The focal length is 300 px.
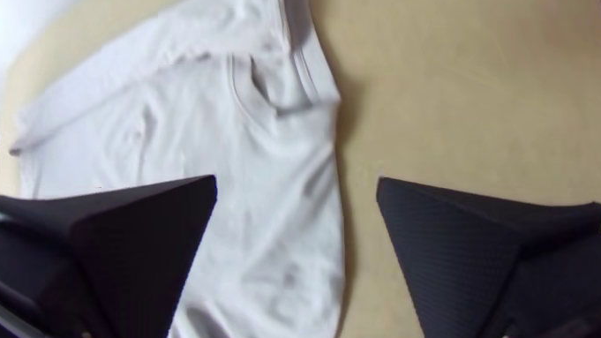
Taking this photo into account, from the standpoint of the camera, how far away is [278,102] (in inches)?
10.27

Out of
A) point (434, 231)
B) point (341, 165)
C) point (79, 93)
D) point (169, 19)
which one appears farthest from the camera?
point (79, 93)

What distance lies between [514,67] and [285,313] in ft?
0.938

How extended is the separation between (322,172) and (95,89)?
349 mm

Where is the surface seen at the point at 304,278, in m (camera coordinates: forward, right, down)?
(0.243, 0.004, 0.092)

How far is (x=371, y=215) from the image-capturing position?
9.11 inches

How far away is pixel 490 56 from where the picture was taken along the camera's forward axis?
0.206 m

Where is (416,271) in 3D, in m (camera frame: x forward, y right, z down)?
(0.090, 0.037, 0.035)

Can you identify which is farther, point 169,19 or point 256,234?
point 169,19

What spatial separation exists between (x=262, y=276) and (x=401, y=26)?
249 mm

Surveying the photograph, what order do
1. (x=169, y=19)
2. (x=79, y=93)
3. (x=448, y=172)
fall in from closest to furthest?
(x=448, y=172) < (x=169, y=19) < (x=79, y=93)

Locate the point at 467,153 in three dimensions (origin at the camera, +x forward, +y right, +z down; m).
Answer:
(0.211, 0.129, -0.006)

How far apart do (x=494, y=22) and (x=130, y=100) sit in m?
0.405

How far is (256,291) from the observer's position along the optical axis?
0.255 meters

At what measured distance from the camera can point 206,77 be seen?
0.288 m

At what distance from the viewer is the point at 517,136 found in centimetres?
19.7

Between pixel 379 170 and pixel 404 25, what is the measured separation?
12.8cm

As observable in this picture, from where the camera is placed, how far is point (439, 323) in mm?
75

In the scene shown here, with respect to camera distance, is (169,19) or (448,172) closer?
(448,172)

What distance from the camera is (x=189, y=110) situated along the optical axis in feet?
0.956

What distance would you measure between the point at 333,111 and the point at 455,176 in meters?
0.113

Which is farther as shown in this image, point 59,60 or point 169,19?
point 59,60

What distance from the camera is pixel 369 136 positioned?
236 mm
